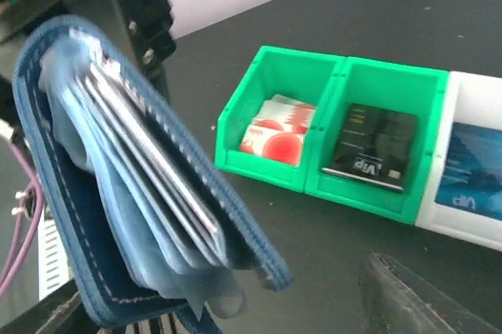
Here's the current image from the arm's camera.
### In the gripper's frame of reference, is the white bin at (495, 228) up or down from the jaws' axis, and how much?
down: 6.0 inches

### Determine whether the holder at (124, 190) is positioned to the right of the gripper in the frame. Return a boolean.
false

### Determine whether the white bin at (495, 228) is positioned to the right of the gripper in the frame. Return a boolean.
true

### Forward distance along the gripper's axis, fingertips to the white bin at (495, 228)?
8.3 inches

